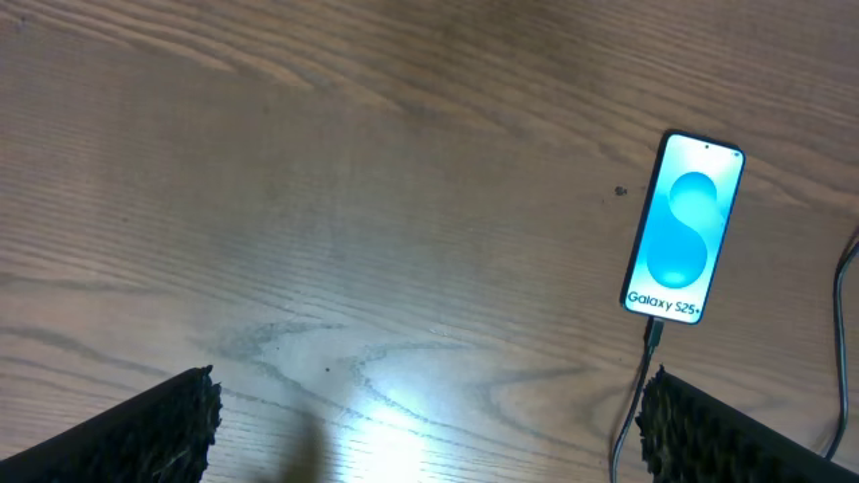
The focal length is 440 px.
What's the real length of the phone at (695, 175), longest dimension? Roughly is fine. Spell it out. sixteen centimetres
